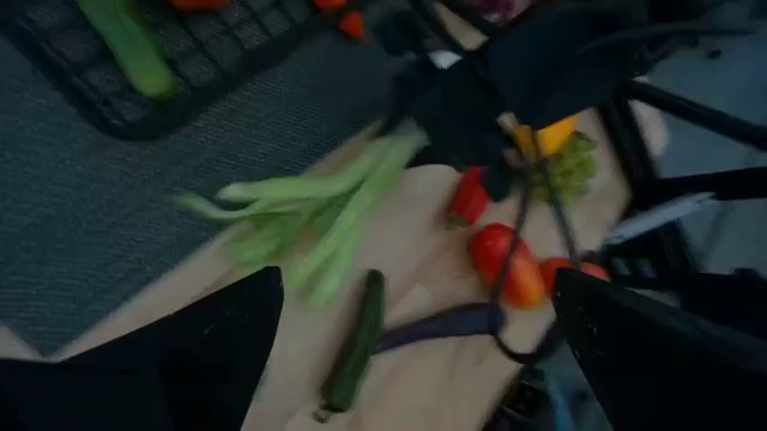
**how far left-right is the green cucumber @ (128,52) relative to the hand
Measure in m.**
Relative to the jaws, the side-to-side position of the green cucumber @ (128,52) is 0.185 m to the left.

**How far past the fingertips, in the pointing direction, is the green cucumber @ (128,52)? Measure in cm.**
Looking down the gripper's axis, the fingertips are behind the green cucumber @ (128,52) by 18.6 cm.

